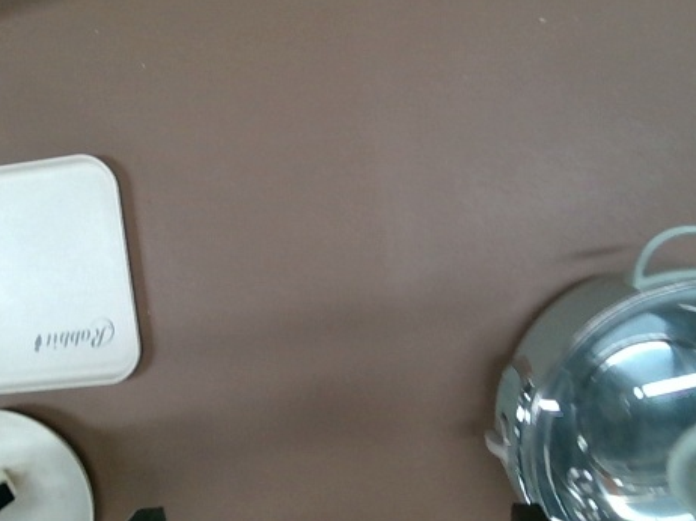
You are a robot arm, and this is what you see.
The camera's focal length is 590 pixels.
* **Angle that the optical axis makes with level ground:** 81 degrees
